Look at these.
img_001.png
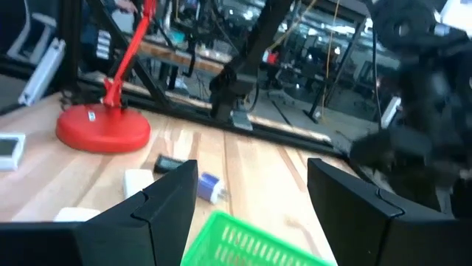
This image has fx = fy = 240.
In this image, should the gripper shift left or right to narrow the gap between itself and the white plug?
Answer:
Left.
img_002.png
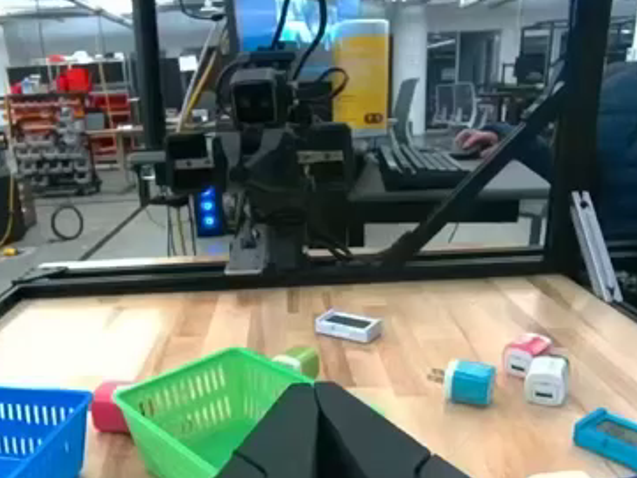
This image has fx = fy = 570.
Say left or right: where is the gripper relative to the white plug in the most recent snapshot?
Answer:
Left.
